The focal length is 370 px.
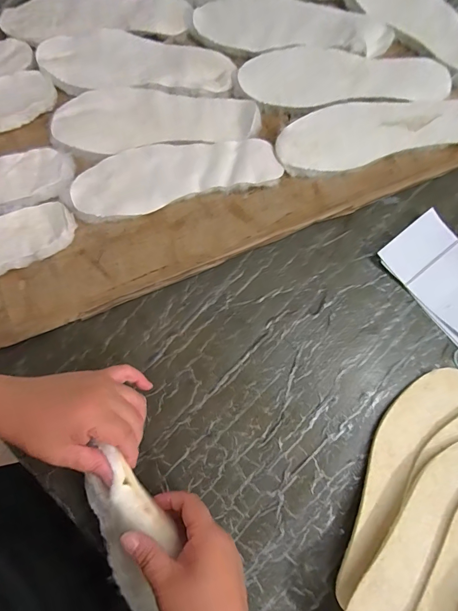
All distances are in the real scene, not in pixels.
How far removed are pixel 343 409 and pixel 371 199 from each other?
26.8cm

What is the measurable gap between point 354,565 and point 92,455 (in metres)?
0.274

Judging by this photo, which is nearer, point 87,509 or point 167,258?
point 87,509

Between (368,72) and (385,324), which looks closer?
(385,324)

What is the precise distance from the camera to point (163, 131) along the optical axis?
51.2 centimetres

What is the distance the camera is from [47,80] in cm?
53.1

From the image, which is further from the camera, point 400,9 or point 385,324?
point 400,9

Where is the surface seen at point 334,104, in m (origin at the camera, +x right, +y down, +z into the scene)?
(0.137, -0.258, 0.509)

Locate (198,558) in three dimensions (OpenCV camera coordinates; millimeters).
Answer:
(-23, 193, 259)

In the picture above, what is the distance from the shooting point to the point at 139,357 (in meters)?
0.439

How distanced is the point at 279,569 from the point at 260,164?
46.9 centimetres

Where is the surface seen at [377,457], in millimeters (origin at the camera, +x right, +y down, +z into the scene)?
(159, 164, 380)

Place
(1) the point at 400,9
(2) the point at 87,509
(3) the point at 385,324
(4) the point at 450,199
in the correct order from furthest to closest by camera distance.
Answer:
(1) the point at 400,9, (4) the point at 450,199, (3) the point at 385,324, (2) the point at 87,509

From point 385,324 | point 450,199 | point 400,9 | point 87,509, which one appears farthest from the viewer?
point 400,9

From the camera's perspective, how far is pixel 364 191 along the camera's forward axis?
1.597 feet

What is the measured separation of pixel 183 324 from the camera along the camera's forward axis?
45.2cm

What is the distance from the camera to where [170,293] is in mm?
464

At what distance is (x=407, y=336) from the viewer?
433 millimetres

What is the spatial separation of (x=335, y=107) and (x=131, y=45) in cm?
30.2

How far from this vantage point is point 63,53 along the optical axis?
0.546 m

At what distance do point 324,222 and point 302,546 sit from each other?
38.0 centimetres

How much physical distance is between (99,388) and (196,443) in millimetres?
149

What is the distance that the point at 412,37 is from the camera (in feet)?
1.752
